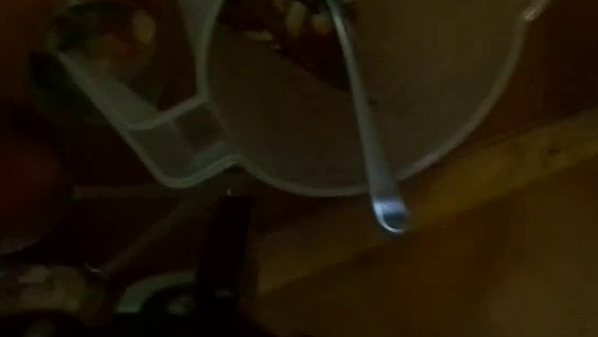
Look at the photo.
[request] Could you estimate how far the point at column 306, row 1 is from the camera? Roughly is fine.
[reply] 15 in
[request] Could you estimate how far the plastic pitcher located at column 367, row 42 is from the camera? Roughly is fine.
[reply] 16 in
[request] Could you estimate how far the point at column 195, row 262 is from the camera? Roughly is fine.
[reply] 19 in
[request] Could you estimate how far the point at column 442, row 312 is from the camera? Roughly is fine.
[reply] 18 in
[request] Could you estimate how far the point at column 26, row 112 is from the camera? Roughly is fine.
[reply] 15 in
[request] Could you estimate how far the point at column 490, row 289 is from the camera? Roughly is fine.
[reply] 18 in
